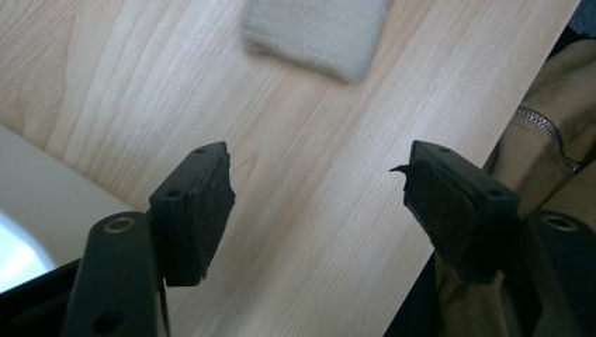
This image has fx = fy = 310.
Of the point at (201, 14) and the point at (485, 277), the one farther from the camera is the point at (201, 14).
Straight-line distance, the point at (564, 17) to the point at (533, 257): 221mm.
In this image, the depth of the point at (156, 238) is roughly 73mm.
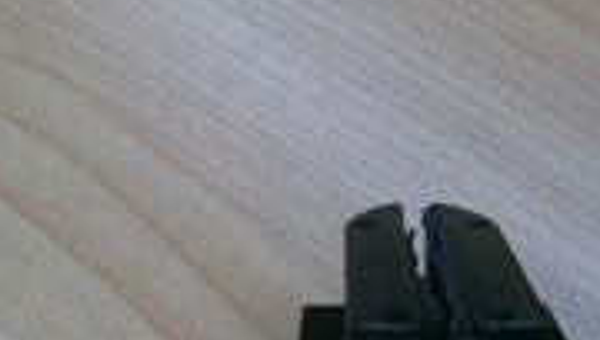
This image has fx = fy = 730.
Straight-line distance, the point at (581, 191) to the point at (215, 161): 71mm.
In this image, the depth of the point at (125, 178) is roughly 143mm.
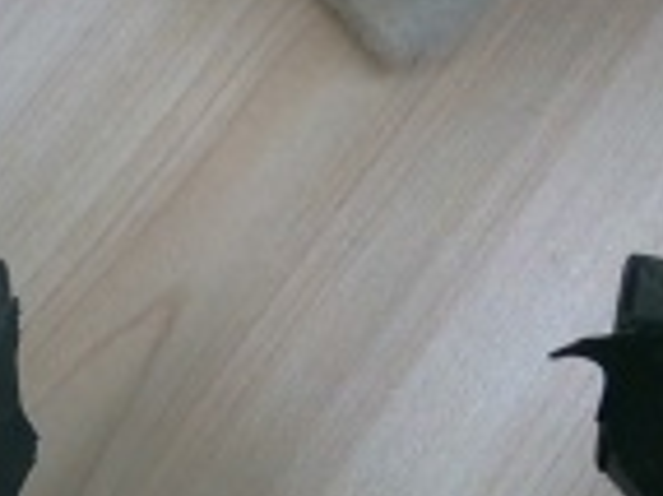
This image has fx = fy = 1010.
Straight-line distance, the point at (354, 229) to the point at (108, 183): 45mm.
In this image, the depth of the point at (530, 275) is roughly 191mm.
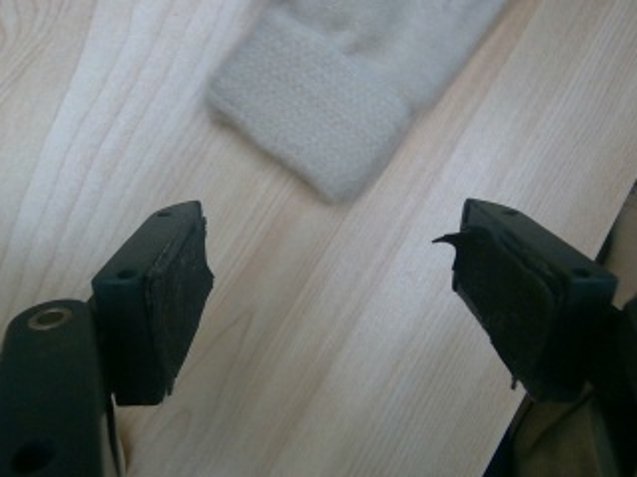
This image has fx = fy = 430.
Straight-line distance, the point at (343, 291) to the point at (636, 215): 157mm.
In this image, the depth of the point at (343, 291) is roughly 187mm.
